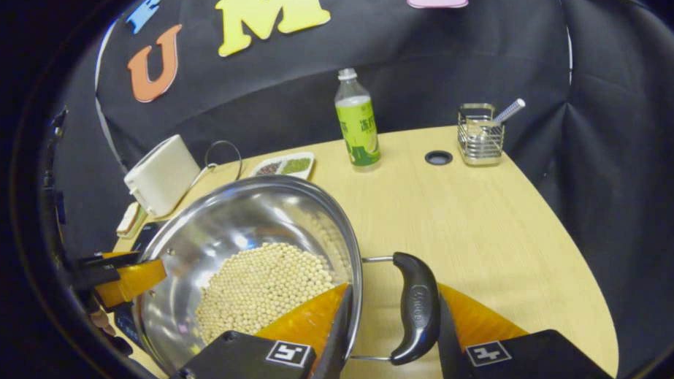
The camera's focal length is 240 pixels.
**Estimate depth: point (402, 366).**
about 161 mm

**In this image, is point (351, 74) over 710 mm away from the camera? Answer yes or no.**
no

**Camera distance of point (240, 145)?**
about 739 mm

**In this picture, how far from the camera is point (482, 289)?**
about 201 mm

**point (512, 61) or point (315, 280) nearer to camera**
point (315, 280)

